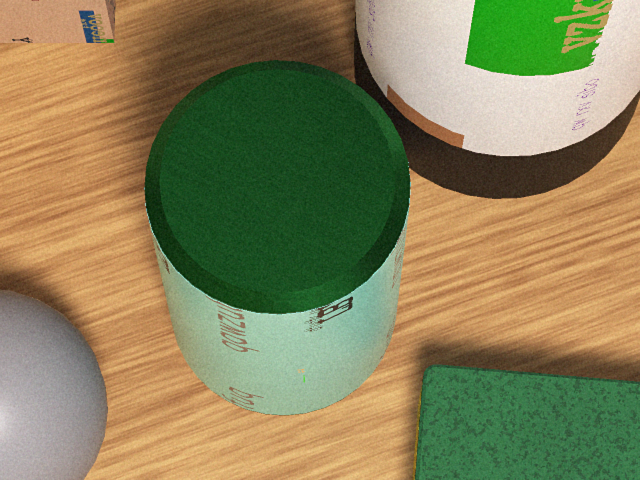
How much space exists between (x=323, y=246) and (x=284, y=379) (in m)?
0.07

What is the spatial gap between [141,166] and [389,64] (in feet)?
0.32

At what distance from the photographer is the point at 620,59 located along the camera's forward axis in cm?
63.1

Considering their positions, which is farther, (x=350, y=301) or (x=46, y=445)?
(x=46, y=445)

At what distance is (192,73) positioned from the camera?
0.73 metres

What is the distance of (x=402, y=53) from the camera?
0.65 m

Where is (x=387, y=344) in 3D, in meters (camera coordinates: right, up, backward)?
(0.019, -0.030, -0.698)

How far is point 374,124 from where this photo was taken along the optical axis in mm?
599

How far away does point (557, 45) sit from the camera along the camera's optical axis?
602 mm

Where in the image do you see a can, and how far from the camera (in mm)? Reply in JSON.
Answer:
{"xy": [279, 233], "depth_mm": 591}

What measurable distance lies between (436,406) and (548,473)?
0.116 ft

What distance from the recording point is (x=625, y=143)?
726mm

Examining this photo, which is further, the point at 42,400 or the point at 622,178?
the point at 622,178

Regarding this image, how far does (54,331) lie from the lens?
65.4cm

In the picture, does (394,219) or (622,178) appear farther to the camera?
(622,178)

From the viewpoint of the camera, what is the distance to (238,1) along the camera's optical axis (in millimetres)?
740

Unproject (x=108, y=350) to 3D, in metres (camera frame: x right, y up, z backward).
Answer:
(-0.062, -0.032, -0.708)

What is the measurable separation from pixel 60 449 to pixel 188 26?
0.15 meters
